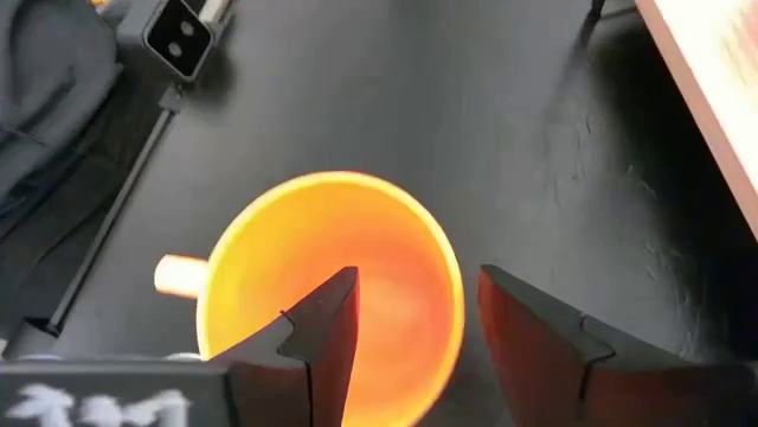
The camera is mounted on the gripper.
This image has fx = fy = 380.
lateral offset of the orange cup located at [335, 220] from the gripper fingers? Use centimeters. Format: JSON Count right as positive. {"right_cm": -2.7}
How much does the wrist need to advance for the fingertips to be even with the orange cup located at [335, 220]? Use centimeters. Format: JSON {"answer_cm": 3.9}
